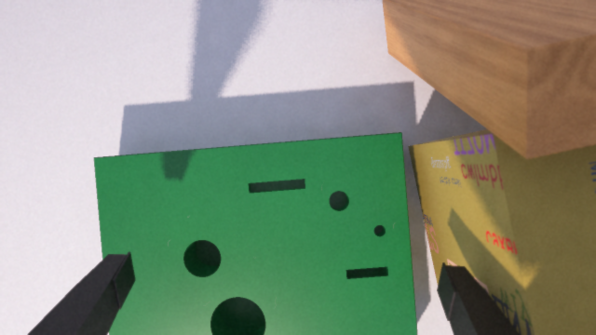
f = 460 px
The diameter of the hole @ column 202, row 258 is 1.7 cm.
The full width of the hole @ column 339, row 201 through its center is 0.9 cm.
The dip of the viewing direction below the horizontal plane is 89 deg.
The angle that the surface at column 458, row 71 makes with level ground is 90 deg.
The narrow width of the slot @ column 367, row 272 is 0.4 cm.
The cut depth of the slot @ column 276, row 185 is 0.7 cm.
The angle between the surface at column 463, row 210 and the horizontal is 90 deg.
